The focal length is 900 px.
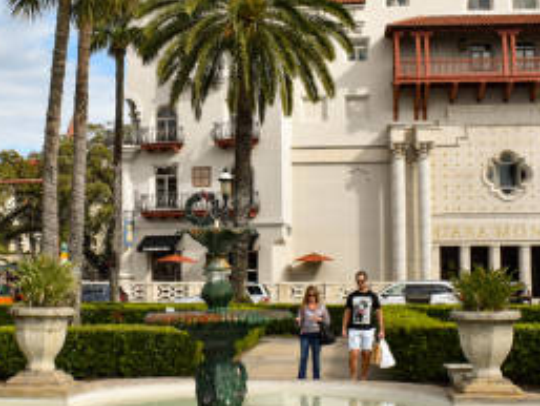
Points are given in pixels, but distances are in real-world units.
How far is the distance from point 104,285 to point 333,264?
1043 cm

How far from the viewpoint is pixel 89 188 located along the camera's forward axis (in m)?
51.2

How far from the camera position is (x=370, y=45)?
4198 cm

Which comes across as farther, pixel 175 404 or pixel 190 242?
pixel 190 242

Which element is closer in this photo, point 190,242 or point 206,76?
point 206,76

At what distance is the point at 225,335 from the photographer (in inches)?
307

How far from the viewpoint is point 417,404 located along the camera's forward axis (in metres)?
13.3

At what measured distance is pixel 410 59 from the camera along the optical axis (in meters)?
41.6

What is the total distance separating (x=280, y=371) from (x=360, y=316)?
12.4 ft

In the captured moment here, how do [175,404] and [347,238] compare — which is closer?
[175,404]

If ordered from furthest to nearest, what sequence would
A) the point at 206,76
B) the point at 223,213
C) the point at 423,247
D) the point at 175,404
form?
the point at 423,247 > the point at 206,76 > the point at 175,404 > the point at 223,213

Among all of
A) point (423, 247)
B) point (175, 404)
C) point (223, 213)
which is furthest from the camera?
point (423, 247)

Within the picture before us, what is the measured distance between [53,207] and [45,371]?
887 cm

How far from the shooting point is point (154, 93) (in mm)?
42510

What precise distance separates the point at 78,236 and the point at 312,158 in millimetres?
19452

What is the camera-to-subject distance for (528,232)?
41.0m

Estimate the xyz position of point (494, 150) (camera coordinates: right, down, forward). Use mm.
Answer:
(10131, -2406, 41591)

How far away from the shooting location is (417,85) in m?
41.1

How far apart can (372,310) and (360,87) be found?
93.7ft

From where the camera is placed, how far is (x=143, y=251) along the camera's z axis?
4156 cm

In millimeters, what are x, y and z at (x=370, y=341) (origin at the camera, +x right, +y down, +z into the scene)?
(1569, 2173, 14367)

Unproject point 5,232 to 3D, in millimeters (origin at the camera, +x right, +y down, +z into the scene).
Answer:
(-16156, 1800, 53736)

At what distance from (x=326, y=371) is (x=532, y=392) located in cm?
490
